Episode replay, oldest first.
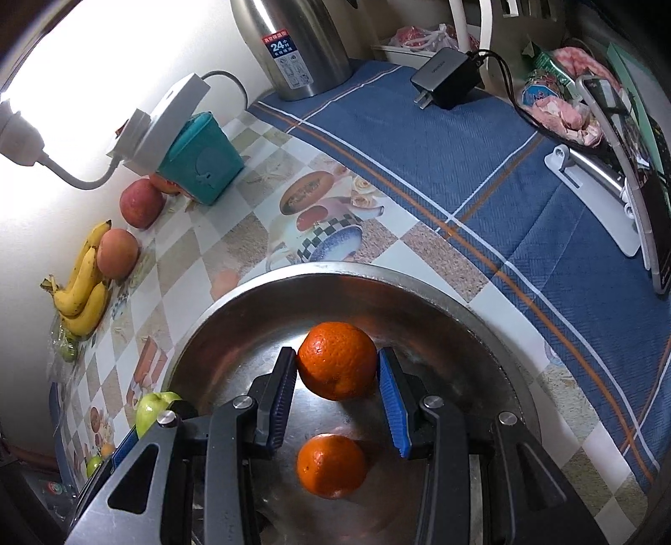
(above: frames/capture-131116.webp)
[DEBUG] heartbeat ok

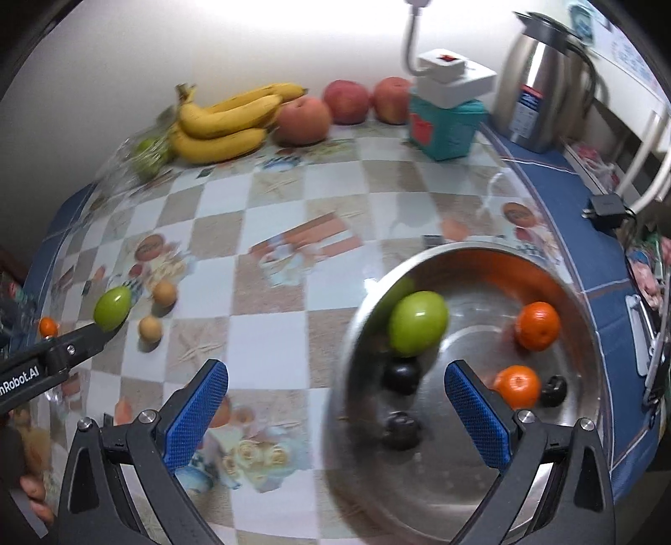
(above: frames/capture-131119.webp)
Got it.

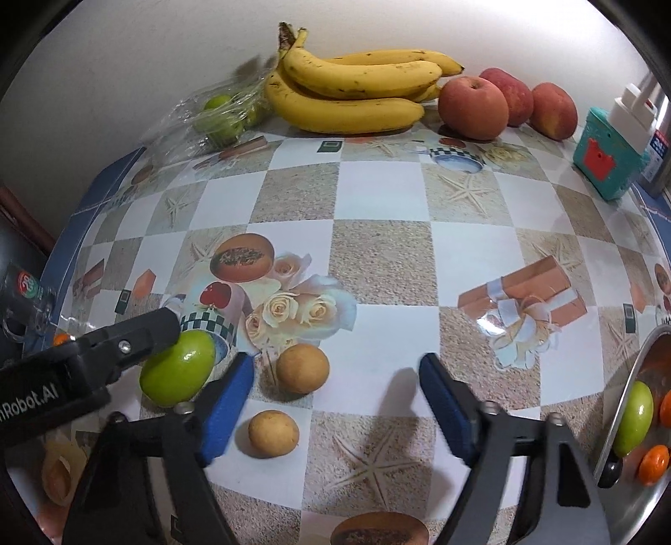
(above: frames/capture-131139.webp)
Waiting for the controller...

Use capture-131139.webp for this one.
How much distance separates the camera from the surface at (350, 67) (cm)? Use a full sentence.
Relative to the camera, the surface at (350, 67) sits at a depth of 17.3 cm.
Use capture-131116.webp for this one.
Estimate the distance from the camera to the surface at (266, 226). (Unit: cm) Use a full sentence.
From the lens, the surface at (266, 226) is about 20.9 cm away.
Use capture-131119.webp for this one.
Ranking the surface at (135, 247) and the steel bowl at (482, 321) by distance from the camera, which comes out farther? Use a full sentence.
Between the surface at (135, 247) and the steel bowl at (482, 321), the more distant from the lens is the surface at (135, 247).
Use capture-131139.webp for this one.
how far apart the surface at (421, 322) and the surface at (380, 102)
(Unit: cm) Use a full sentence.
A string stretched from the surface at (421, 322) to the surface at (380, 102) would measure 19.8 cm.
